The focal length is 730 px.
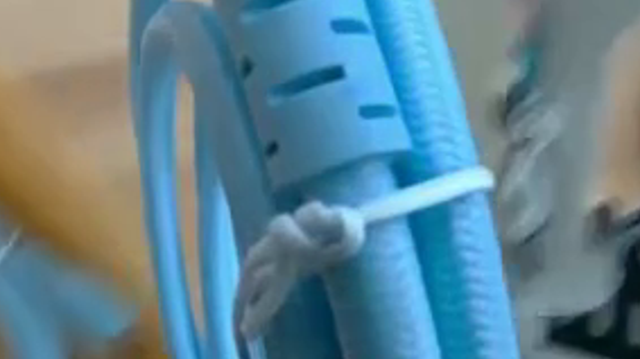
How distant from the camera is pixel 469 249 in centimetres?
6.2

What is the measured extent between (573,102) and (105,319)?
31.2cm

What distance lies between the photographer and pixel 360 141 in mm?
61

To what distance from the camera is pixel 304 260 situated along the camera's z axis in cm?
6.0

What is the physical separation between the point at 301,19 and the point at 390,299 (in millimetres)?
24

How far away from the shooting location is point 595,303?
0.387 metres

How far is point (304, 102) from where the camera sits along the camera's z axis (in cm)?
6.2

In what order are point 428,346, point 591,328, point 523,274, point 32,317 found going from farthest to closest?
point 591,328
point 523,274
point 32,317
point 428,346

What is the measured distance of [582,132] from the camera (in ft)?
1.462

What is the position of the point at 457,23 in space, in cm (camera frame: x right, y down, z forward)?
(7.5, -8.5, 41.8)

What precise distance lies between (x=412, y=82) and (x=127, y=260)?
0.781ft

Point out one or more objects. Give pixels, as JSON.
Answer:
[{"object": "light-blue cable", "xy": [376, 188]}, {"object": "white tie", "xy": [320, 233]}]

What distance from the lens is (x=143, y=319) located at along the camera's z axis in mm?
271

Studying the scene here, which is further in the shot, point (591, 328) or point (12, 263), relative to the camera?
point (591, 328)

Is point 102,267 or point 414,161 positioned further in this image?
point 102,267

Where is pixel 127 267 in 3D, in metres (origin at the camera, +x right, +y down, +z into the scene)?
(-0.075, 0.035, 0.282)

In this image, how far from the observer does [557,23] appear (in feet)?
1.505
